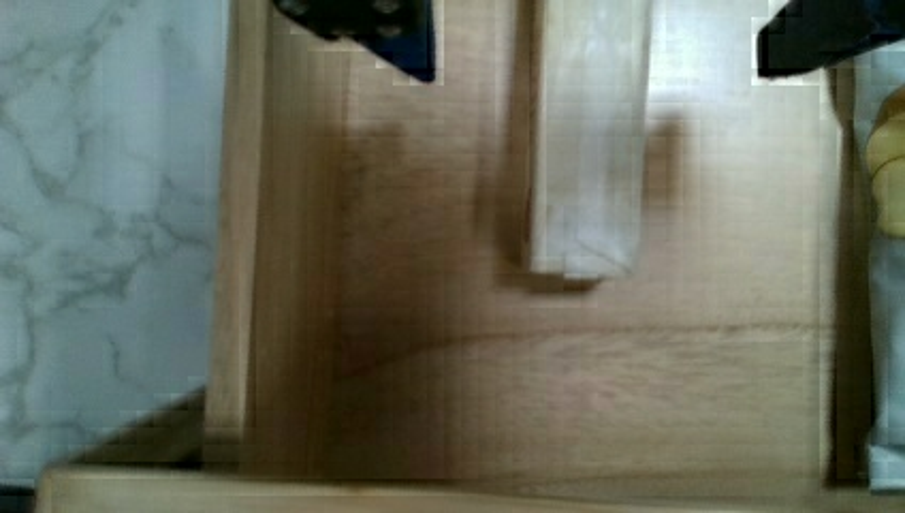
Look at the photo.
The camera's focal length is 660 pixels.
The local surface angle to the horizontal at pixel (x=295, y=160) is 90 deg.
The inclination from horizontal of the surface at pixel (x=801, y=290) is 2 deg.
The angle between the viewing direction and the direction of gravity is 3 deg.
